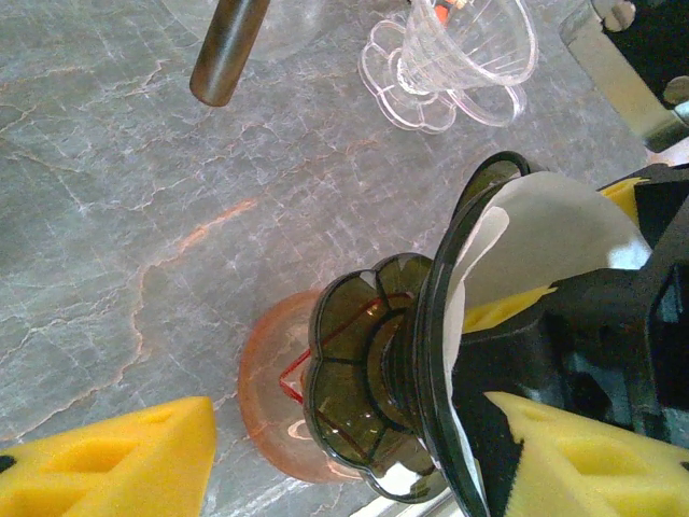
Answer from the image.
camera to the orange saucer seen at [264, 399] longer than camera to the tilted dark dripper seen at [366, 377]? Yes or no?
Yes.
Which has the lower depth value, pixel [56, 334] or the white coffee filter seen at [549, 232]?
The white coffee filter seen at [549, 232].
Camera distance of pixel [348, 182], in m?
0.294 m.
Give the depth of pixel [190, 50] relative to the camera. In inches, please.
10.2 in.
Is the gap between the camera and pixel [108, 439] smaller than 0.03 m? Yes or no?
No.
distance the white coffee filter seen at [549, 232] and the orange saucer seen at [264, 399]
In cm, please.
16.9 cm.
